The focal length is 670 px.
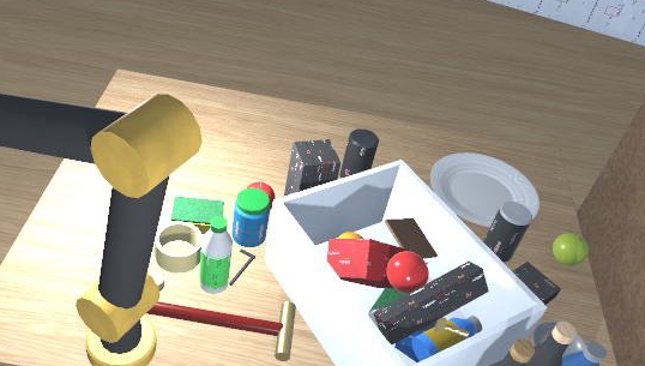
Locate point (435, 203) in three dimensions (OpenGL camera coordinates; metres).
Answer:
(0.214, -0.039, -1.296)

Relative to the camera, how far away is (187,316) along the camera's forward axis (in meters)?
1.183

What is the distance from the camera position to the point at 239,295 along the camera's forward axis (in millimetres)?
1260

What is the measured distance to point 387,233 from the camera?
144.5cm

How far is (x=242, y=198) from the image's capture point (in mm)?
1296

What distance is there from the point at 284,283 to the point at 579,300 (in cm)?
60.5

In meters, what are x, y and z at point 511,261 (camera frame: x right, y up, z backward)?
(0.397, -0.165, -1.451)

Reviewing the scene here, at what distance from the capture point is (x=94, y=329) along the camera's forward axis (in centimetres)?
103.5

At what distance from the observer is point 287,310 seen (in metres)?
1.224

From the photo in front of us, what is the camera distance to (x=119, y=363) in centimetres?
107.6

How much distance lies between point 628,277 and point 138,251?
3.870 feet

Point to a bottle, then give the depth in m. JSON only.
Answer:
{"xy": [444, 339], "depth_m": 1.162}

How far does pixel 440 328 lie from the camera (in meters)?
1.149

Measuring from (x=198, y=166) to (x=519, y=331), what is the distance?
29.99 inches
